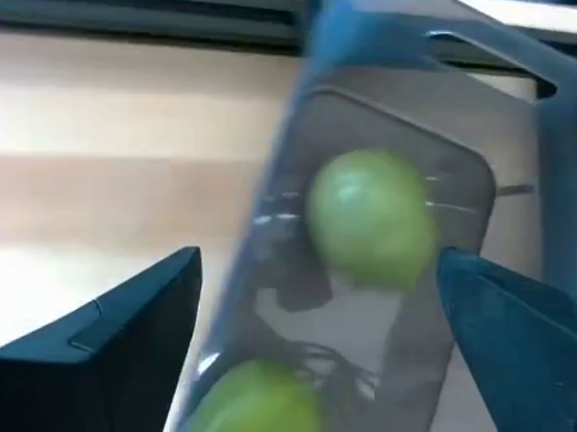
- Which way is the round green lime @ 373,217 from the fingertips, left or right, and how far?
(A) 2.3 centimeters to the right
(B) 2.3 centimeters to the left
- A
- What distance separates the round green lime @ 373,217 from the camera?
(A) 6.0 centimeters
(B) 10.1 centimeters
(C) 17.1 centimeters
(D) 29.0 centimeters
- C
